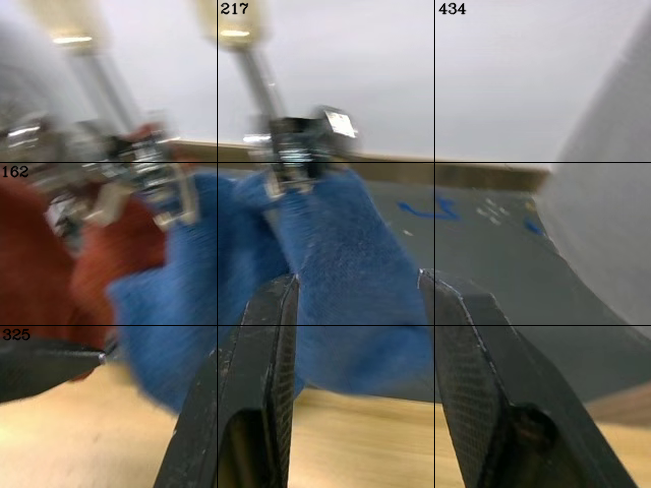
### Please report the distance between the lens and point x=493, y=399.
6.2 cm

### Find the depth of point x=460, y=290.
8.1 cm

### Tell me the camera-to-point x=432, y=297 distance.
9.5 cm

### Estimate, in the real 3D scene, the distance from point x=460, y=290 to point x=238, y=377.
4.7 cm

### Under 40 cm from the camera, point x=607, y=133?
no

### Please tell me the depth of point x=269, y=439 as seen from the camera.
6.3 cm

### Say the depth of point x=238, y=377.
6.4 cm

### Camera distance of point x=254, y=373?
6.4 cm

